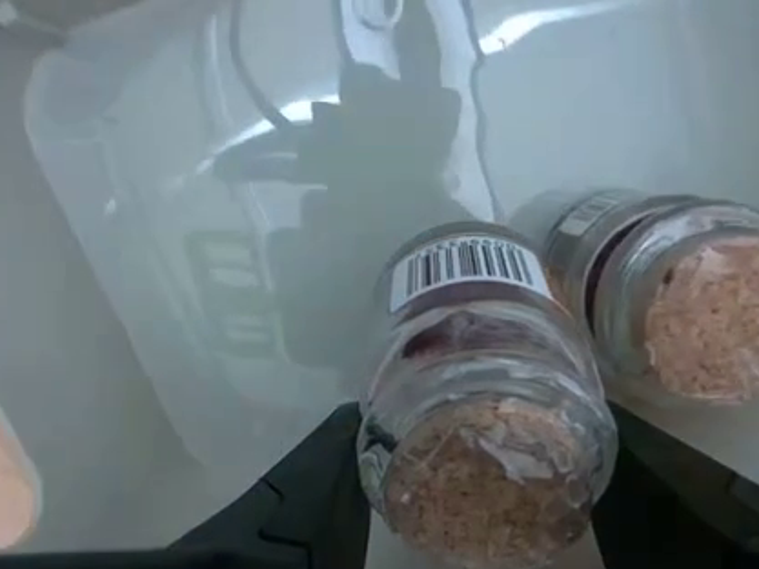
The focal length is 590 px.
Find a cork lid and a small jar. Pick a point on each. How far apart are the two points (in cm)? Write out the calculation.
Cork lid: at (728, 333), depth ~ 9.8 cm
Small jar: at (490, 433), depth ~ 7.5 cm
Offset in the image plane ~ 4.4 cm
Depth offset = 9.8 - 7.5 = 2.3 cm
Distance = sqrt(offset in the image plane**2 + depth offset**2) = sqrt(4.4**2 + 2.3**2) = 5.0 cm
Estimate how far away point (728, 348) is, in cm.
9.9
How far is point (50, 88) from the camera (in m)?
0.137
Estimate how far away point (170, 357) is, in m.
0.156
